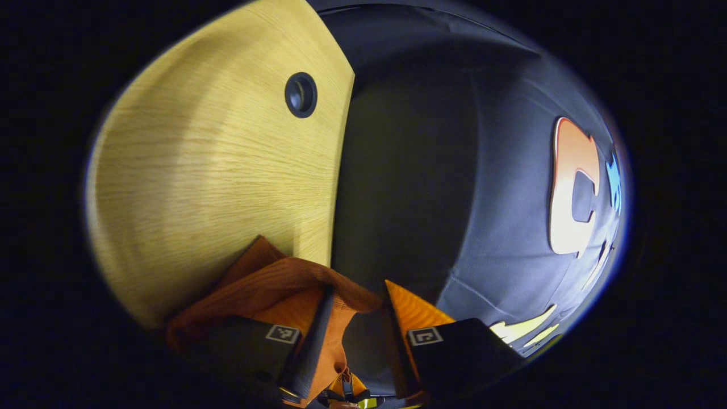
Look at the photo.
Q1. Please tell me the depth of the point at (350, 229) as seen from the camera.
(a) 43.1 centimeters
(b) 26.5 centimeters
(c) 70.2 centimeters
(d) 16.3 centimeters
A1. b

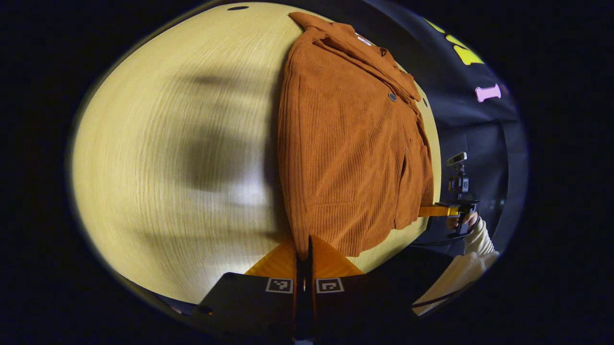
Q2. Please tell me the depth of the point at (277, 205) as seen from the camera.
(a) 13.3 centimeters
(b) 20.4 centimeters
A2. a

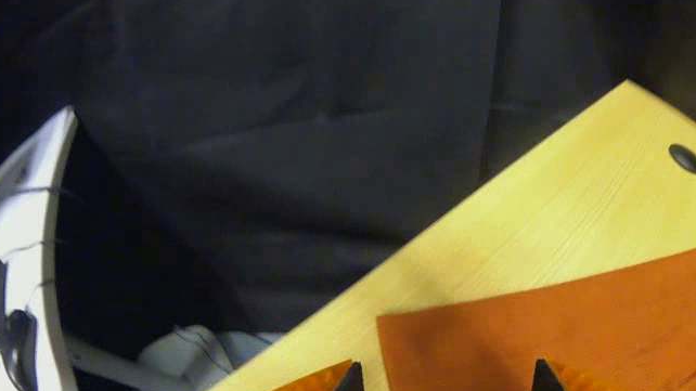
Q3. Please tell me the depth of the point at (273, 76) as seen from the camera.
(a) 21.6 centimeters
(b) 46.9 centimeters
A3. b

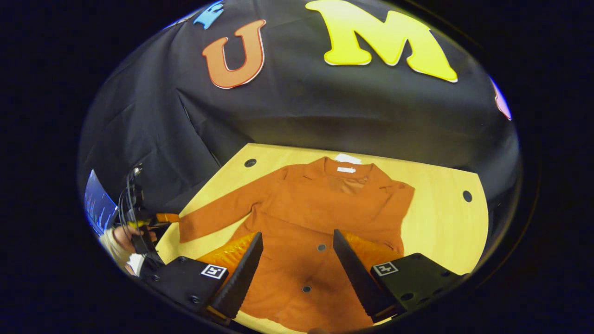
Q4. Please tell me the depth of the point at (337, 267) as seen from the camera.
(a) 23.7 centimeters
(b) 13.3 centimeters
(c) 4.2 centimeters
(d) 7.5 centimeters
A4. a

